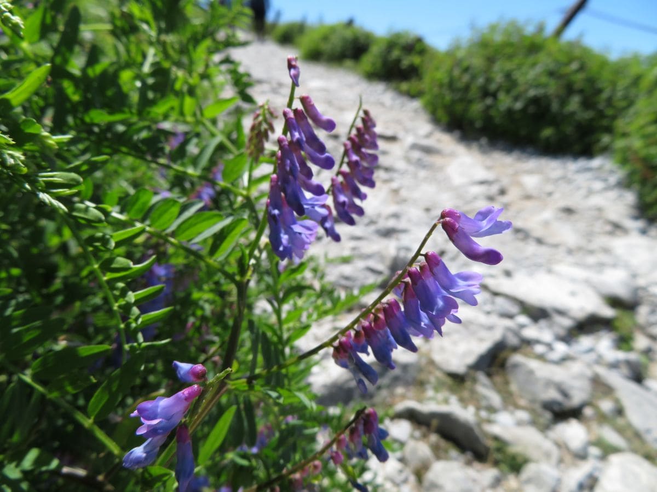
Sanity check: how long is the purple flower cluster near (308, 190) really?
5 cm

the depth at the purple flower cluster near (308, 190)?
17 cm

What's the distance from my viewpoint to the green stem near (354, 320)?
17 cm

